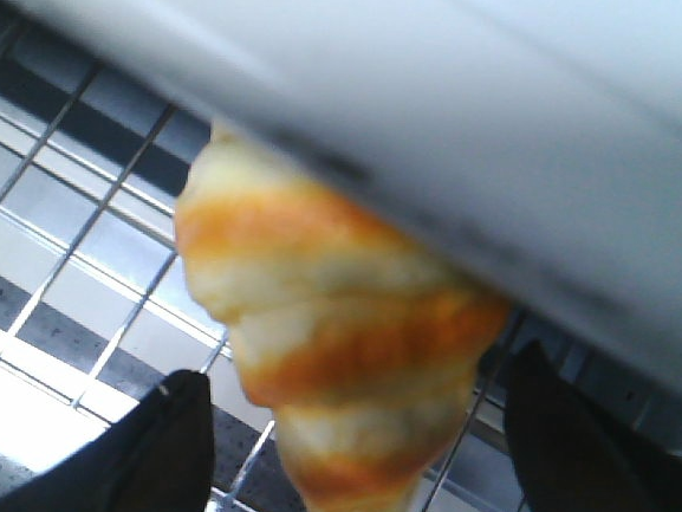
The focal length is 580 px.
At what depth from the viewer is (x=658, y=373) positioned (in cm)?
13.1

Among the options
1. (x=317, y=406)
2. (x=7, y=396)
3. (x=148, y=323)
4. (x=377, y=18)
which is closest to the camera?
(x=377, y=18)

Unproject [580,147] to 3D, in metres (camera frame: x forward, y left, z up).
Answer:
(0.093, -0.038, 0.017)

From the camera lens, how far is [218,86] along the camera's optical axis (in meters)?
0.103

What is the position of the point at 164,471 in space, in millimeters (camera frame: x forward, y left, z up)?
(93, 28, -34)

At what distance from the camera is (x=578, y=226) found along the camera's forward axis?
0.100 meters

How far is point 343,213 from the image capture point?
0.377ft

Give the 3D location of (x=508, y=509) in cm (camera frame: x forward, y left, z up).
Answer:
(19.2, -5.5, -8.2)

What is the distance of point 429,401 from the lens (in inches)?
4.91

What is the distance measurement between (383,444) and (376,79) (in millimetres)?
73

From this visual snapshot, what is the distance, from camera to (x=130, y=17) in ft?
0.324

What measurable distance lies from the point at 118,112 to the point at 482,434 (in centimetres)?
16.3

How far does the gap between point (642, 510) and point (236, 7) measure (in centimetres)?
9.0

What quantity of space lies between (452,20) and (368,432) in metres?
0.080

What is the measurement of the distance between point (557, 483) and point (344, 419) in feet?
0.143

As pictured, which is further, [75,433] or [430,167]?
[75,433]

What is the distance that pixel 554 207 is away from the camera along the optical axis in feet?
0.323

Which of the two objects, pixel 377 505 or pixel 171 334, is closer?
pixel 377 505

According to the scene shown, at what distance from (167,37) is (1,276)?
0.407 ft

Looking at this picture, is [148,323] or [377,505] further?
[148,323]

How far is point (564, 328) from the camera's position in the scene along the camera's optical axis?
0.205m

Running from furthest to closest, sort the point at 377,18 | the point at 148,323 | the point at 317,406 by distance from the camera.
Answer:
1. the point at 148,323
2. the point at 317,406
3. the point at 377,18

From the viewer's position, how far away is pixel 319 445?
0.123m
